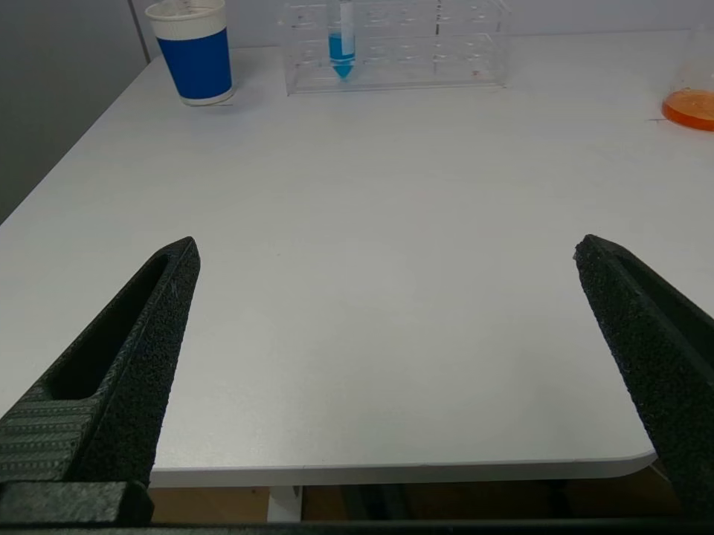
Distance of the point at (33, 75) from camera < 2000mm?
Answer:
Yep
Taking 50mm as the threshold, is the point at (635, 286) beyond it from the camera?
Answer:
Yep
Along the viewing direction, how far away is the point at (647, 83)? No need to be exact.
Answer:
495mm
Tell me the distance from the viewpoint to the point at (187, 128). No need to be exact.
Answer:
475mm
